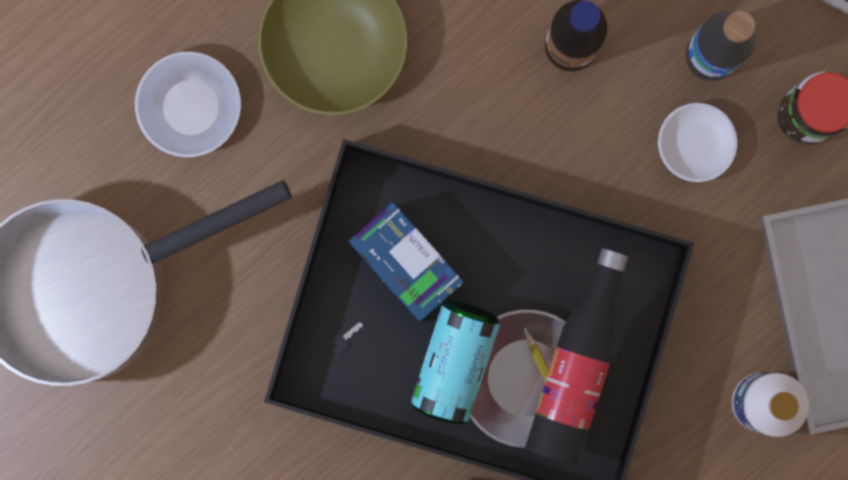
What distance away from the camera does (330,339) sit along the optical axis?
2.511m

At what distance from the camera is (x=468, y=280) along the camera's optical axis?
2514 millimetres

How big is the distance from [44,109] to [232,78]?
0.220 m

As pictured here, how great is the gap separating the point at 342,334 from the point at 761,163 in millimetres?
509

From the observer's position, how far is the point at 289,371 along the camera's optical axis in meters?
2.509

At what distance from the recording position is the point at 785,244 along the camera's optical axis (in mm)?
2515

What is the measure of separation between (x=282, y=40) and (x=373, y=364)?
1.238ft

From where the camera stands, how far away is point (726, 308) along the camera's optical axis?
251.5 cm

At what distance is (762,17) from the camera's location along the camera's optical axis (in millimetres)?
2530

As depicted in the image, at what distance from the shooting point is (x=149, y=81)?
98.51 inches

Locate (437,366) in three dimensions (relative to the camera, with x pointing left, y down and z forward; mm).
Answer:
(-15, 137, 2424)

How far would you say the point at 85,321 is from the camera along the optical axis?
2511 millimetres

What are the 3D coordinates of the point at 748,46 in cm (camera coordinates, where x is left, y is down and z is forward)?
(-34.3, -20.4, 236.7)

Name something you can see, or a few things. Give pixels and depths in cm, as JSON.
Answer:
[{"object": "bowl", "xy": [187, 104], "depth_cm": 252.2}]

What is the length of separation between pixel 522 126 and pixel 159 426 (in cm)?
52.8
